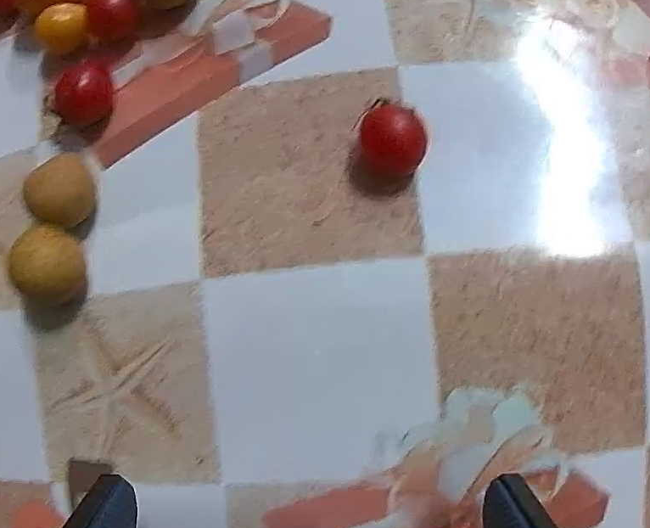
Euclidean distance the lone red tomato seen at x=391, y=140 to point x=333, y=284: 4.5 cm.
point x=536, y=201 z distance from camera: 14.9 cm.
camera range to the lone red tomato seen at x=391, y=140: 14.2 cm.
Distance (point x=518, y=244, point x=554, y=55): 7.0 cm.
